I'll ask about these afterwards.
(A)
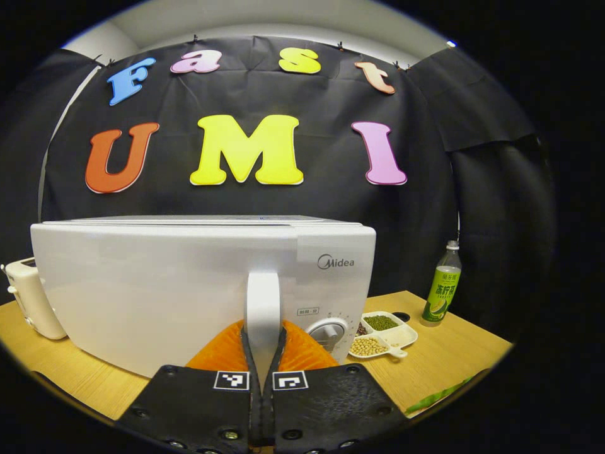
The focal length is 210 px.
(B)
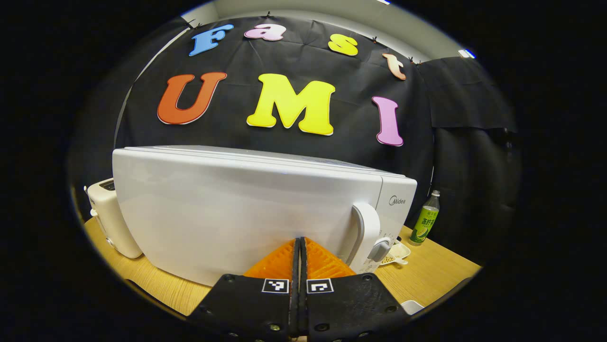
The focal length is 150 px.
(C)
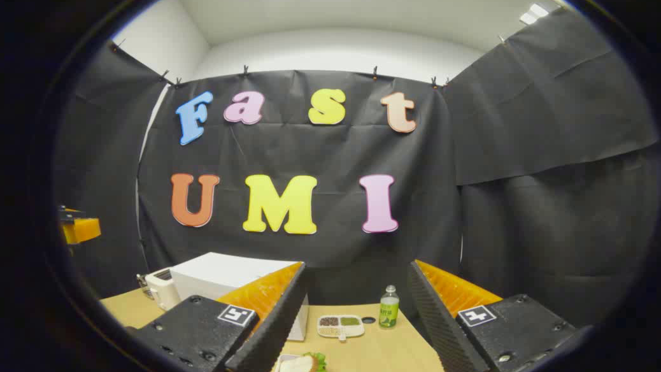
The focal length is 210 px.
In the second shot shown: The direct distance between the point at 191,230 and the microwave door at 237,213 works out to 56 mm.
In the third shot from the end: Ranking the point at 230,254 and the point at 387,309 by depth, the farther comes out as the point at 387,309.
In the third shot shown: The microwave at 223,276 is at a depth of 522 mm.
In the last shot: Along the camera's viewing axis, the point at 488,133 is 651 mm out.
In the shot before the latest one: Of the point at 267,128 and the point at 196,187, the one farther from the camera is the point at 267,128.
